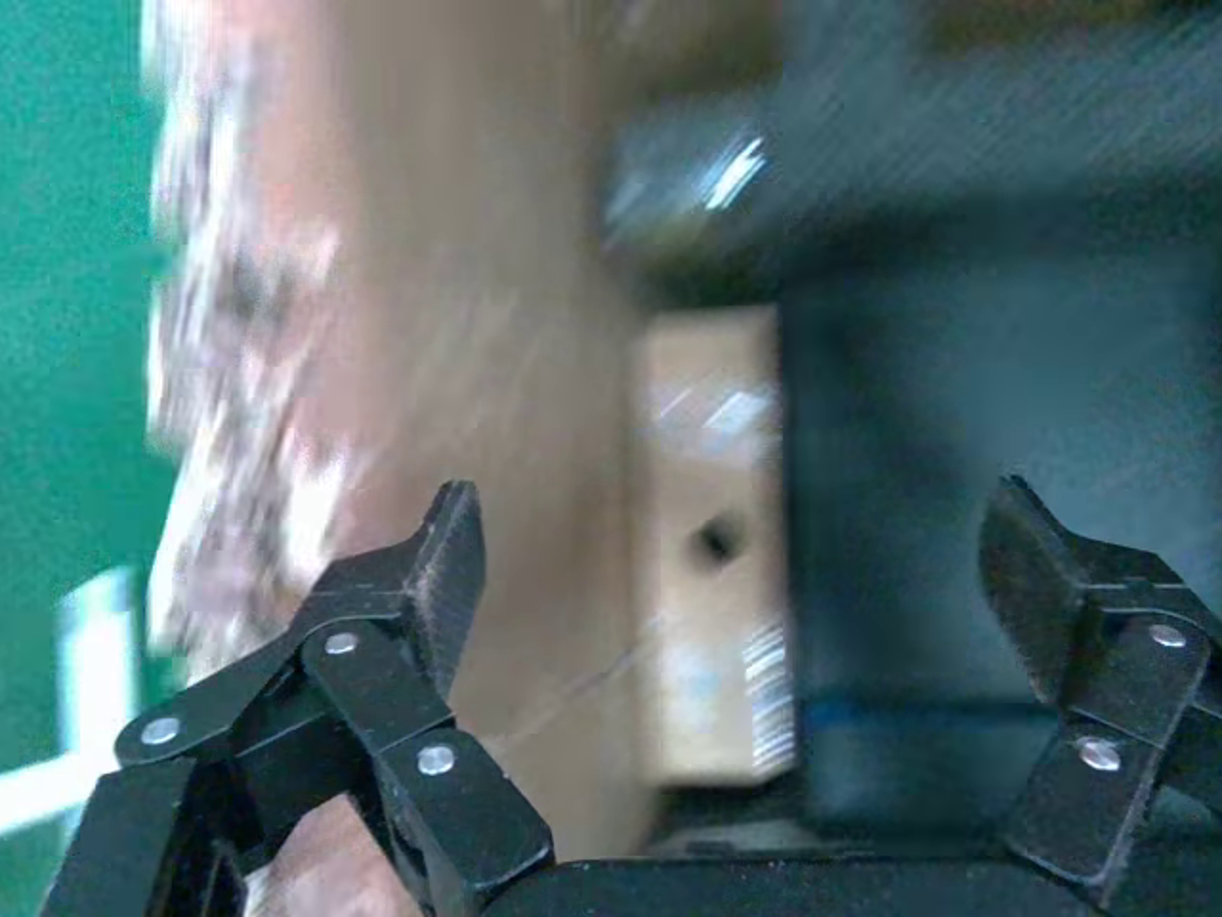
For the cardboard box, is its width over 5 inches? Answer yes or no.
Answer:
No
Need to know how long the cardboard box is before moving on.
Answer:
I'd say 7.2 inches.
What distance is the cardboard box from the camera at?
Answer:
12.6 inches.
